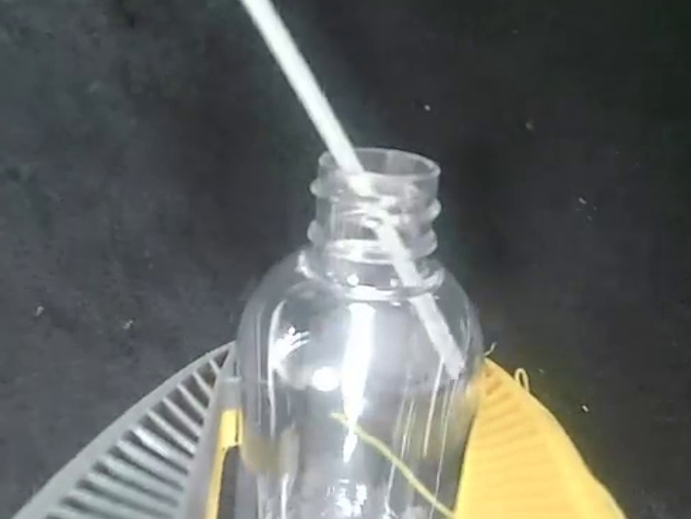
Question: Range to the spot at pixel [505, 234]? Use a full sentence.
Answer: From where the picture was taken, the spot at pixel [505, 234] is about 0.13m away.

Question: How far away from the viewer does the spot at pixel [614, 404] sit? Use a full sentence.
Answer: Relative to the camera, the spot at pixel [614, 404] sits at a depth of 0.15m.

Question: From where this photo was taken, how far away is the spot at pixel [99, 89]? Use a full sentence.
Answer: The range from the camera to the spot at pixel [99, 89] is 0.12m.

